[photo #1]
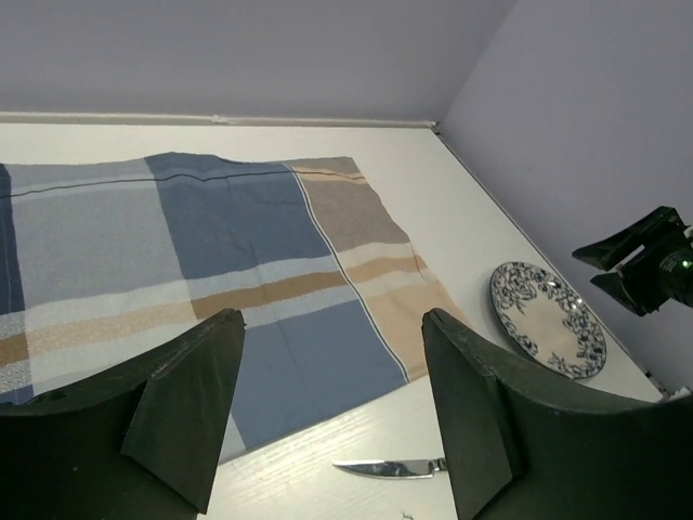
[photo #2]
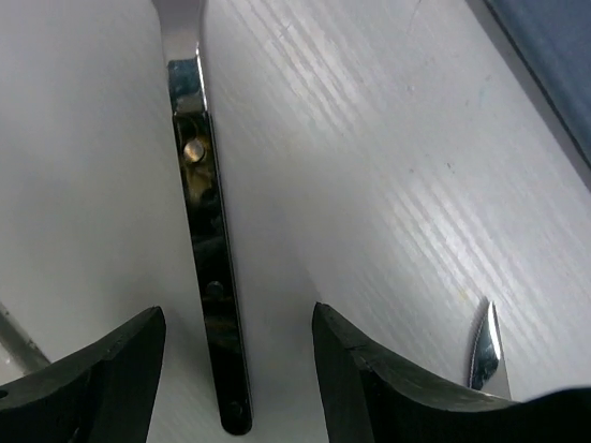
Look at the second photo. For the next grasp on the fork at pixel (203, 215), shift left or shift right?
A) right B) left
B
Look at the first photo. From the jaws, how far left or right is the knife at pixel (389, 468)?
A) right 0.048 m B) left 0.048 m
A
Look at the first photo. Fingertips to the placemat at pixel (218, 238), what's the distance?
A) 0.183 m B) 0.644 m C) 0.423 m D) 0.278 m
C
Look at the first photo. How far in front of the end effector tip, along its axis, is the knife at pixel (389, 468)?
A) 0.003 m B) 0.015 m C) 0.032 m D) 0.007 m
C
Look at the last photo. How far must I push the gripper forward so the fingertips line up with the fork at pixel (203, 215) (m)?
0.021 m
